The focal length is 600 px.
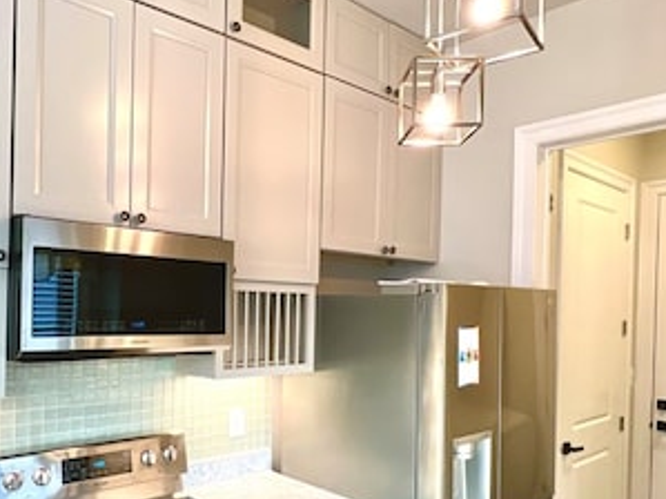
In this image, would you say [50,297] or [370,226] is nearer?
[50,297]

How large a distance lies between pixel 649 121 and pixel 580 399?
148 centimetres

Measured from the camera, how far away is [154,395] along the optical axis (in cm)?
210

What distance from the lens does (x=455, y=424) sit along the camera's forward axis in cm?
205

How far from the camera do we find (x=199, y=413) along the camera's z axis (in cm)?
224

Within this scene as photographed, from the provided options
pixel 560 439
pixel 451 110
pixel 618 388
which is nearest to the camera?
pixel 451 110

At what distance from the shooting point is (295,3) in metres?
2.41

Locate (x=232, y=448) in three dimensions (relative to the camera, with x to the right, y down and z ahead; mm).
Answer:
(-417, 821, 2353)

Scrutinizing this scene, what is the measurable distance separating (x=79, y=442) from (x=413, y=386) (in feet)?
3.76

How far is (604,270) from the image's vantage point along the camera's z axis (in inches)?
139

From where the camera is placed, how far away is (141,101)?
179 cm

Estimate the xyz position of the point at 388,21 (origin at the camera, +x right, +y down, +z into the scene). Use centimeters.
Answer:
(21, -98, 279)

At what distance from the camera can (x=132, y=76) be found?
1778 mm

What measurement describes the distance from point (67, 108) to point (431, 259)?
182 centimetres

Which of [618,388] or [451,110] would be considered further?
[618,388]

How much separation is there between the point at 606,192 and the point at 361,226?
1.69m

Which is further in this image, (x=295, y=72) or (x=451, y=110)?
(x=295, y=72)

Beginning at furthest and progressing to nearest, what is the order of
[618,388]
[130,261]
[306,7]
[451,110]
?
[618,388] > [306,7] > [130,261] > [451,110]

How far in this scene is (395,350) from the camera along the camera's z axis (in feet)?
6.99

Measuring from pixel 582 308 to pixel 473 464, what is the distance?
4.67 feet

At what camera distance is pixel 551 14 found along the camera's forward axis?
8.98 feet

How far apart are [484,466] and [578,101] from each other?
149 centimetres

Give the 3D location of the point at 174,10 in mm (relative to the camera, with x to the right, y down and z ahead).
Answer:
(-510, -743, 1914)
